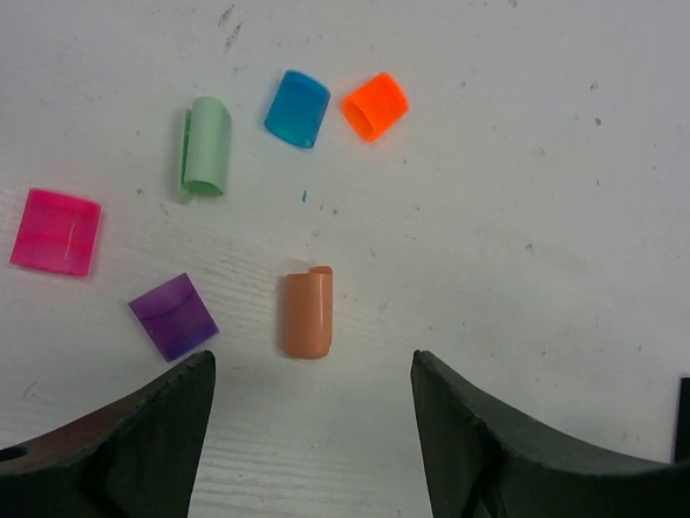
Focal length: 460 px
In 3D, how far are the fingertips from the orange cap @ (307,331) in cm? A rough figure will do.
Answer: Close to 6 cm.
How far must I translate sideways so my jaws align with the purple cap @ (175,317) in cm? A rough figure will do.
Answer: Roughly 6 cm left for the purple cap @ (175,317).
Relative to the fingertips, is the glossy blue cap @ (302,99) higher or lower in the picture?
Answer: The glossy blue cap @ (302,99) is higher in the picture.
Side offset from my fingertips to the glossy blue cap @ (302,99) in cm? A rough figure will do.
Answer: 1 cm left, approximately.
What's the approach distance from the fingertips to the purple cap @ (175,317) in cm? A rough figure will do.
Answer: 4 cm along the approach axis.
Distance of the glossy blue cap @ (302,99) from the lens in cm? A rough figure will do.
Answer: Somewhere near 22 cm.
